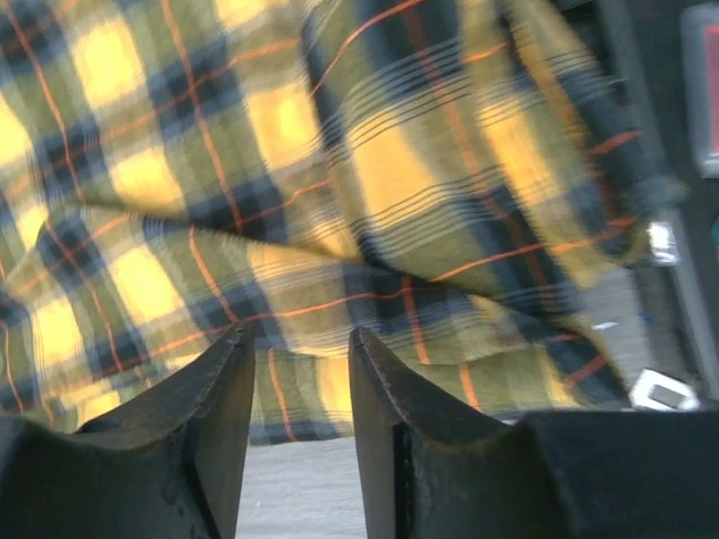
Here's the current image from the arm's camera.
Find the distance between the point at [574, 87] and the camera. 8.3 inches.
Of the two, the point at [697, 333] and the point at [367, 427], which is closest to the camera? The point at [367, 427].
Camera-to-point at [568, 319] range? 9.6 inches.
